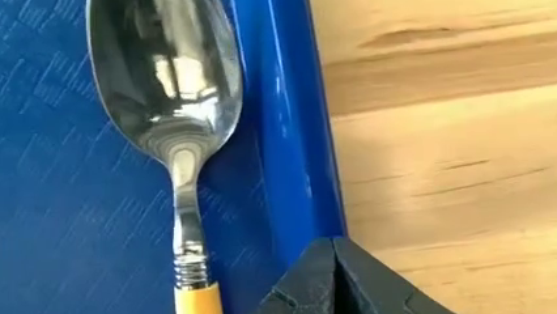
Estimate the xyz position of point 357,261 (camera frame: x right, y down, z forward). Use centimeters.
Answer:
(1.7, 2.2, 8.7)

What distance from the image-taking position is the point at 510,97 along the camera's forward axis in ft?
0.431

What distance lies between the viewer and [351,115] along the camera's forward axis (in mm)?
136

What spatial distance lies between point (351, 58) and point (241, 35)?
0.035 meters

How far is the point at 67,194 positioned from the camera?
139 mm

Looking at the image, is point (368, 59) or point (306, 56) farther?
point (368, 59)

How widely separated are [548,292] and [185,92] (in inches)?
5.22

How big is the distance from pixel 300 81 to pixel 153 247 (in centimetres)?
7.2

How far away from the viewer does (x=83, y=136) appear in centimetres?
13.8

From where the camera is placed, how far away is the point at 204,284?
127 mm

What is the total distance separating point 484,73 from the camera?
13.2 centimetres

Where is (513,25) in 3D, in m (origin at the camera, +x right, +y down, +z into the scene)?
(0.073, -0.041, 0.131)

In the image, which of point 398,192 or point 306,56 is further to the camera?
point 398,192

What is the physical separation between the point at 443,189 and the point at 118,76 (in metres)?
0.106

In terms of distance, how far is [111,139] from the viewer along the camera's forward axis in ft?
0.450

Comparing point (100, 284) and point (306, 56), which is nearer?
point (306, 56)

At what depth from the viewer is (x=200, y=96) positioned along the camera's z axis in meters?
0.127

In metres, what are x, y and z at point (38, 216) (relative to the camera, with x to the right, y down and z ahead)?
(-0.079, 0.020, 0.140)

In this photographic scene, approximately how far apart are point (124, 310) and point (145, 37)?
0.087 meters

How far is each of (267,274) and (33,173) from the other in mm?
83

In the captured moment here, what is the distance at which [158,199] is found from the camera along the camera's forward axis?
137mm
